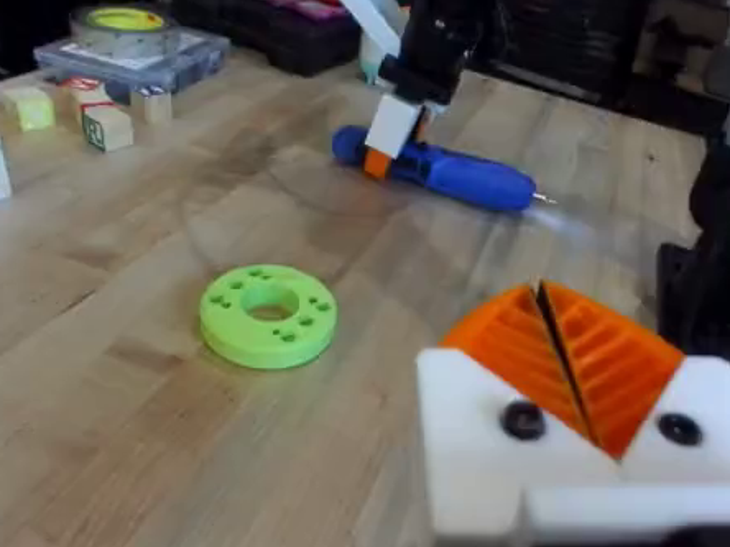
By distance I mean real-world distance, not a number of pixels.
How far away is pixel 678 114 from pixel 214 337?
1673 mm

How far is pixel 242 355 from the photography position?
1.208ft

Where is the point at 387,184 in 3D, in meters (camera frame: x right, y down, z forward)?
(0.023, -0.089, 0.596)

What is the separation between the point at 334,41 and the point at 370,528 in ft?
2.269

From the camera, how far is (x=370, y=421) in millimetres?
355

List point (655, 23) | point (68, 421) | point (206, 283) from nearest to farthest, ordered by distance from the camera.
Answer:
point (68, 421)
point (206, 283)
point (655, 23)

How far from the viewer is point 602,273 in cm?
52.5

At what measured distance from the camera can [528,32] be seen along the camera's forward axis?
5.729 feet

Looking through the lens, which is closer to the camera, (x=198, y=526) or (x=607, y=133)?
(x=198, y=526)

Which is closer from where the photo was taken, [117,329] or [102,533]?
[102,533]

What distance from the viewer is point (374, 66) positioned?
808 mm

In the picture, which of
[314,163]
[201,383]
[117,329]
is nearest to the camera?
[201,383]

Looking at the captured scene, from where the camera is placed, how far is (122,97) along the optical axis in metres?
0.650

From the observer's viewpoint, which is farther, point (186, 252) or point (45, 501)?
point (186, 252)

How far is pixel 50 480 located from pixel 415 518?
18.1 centimetres

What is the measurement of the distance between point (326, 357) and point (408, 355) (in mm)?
56

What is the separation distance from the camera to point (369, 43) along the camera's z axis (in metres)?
0.794

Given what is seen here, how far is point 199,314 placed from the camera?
40.8cm

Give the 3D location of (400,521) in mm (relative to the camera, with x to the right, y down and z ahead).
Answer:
(18, 127, 305)

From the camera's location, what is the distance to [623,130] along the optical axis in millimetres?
838

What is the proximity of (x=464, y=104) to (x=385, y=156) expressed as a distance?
31.5cm

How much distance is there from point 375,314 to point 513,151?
1.226 feet

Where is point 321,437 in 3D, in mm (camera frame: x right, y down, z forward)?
(-24, 93, 341)
